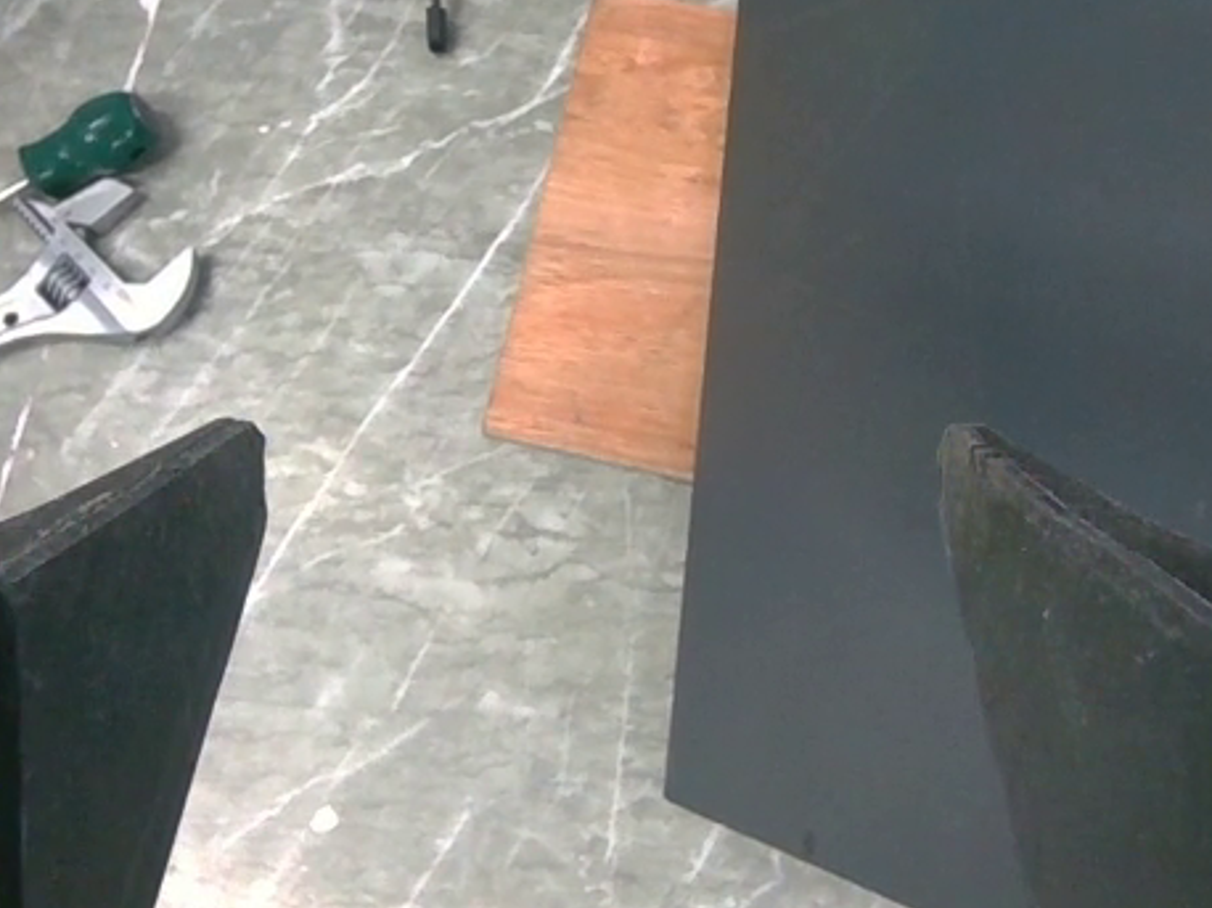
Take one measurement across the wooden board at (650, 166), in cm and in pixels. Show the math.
Physical size ≈ 21.7 cm
Opposite edges: (587, 452), (687, 3)
Size in the image = √((687 - 587)² + (452 - 3)²) = 460 px
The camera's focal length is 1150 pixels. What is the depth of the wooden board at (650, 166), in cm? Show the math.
Depth = focal length · physical size / size in the image = 1150 · 21.7 / 460 = 54.2 cm
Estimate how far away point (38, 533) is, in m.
0.102
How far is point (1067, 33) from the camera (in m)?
0.321
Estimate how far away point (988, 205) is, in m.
0.336
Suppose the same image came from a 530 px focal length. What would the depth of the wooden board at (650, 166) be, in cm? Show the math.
Depth = focal length · physical size / size in the image = 530 · 21.7 / 460 = 25.0 cm
